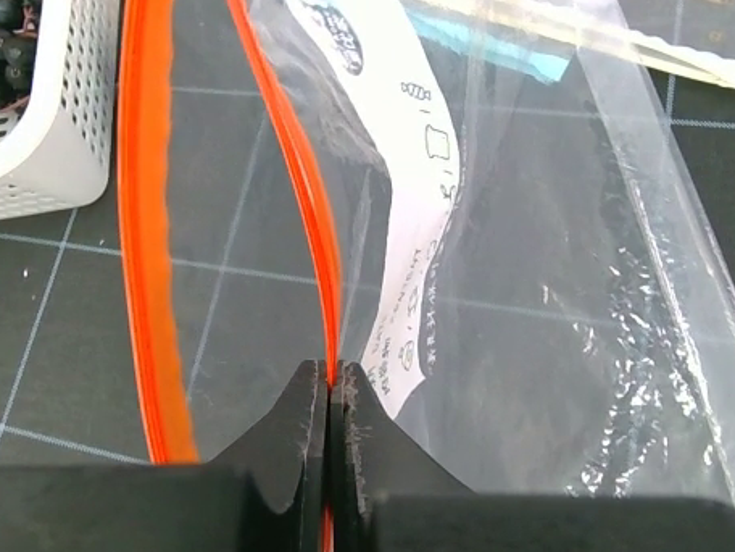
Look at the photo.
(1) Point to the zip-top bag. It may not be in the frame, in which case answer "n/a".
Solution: 582,323
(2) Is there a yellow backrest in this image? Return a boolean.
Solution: false
